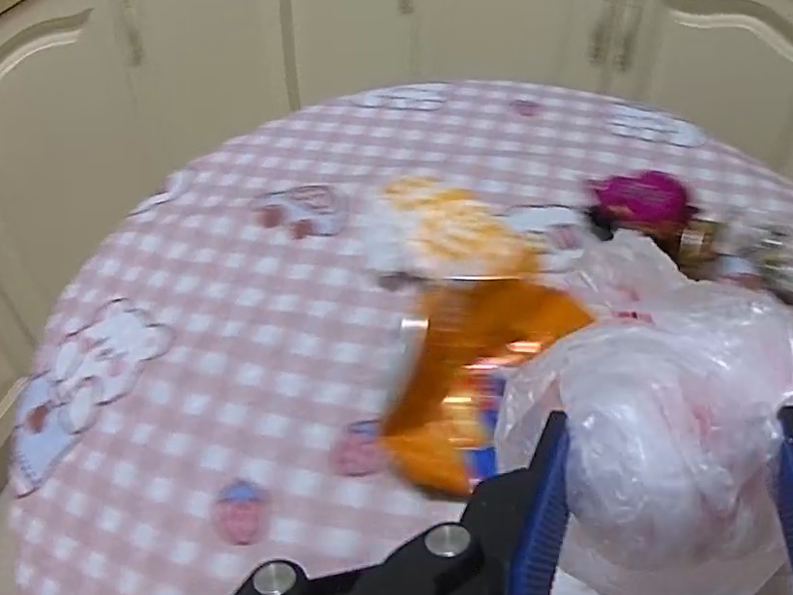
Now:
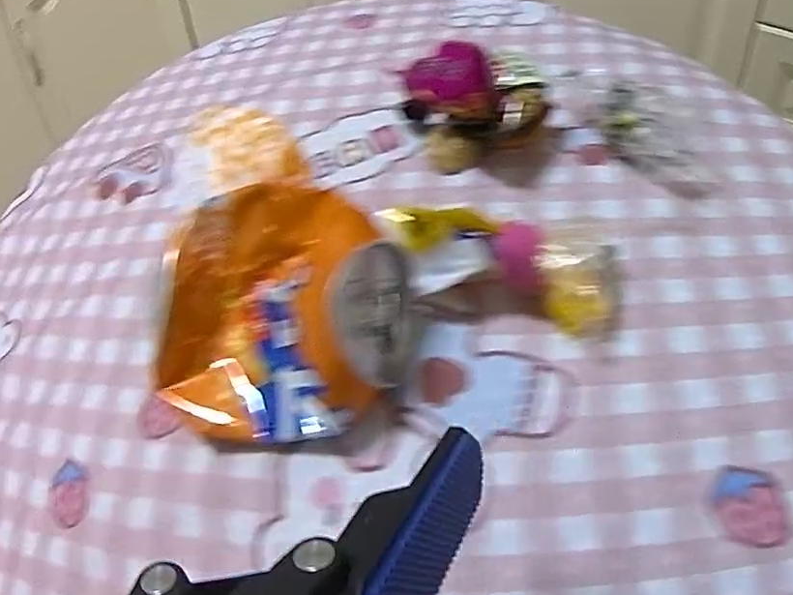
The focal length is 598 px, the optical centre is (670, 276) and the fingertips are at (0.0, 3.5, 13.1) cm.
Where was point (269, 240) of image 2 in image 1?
[502, 325]
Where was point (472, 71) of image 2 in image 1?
[674, 203]
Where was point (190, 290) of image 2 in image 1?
[424, 357]
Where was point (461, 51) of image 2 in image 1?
[665, 183]
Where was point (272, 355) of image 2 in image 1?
[495, 424]
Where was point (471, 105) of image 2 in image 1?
[662, 229]
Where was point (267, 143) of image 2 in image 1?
[501, 237]
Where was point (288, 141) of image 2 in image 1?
[517, 237]
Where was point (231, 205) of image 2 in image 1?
[475, 289]
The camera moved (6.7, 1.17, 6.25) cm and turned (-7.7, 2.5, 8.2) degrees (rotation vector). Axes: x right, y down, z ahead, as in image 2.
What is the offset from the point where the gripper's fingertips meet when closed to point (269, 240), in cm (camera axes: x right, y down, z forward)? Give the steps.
In image 1: (502, 325)
Lens distortion: too large to triangulate
Estimated depth ≈ 18.1 cm
Right of the camera ≈ -14.6 cm
Down from the camera ≈ -1.3 cm
From the fingertips = (right, down, depth) − fingertips = (-14.6, -1.3, 18.1) − (0.0, 3.5, 13.1) = (-14.6, -4.8, 5.0) cm
Between the fingers? no
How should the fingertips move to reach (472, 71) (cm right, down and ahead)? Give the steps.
In image 1: (674, 203)
Lens distortion: too large to triangulate
Estimated depth ≈ 24.0 cm
Right of the camera ≈ -8.6 cm
Down from the camera ≈ -9.0 cm
From the fingertips = (right, down, depth) − fingertips = (-8.6, -9.0, 24.0) − (0.0, 3.5, 13.1) = (-8.6, -12.5, 10.9) cm
Between the fingers? no
